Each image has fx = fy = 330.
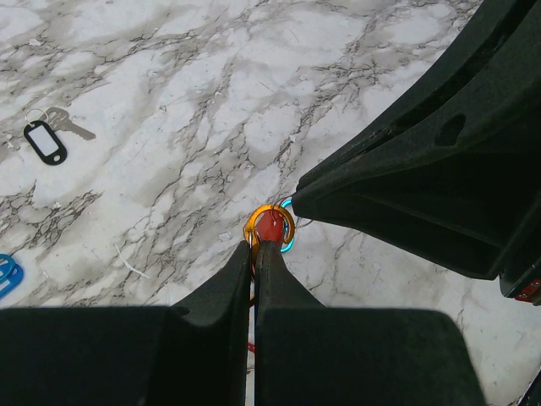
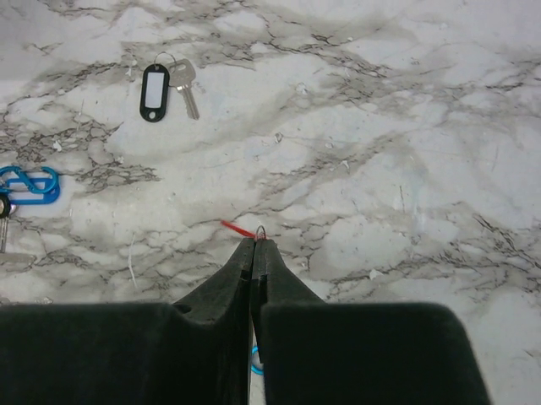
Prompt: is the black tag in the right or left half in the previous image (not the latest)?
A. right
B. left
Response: B. left

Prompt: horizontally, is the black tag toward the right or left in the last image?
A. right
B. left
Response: B. left

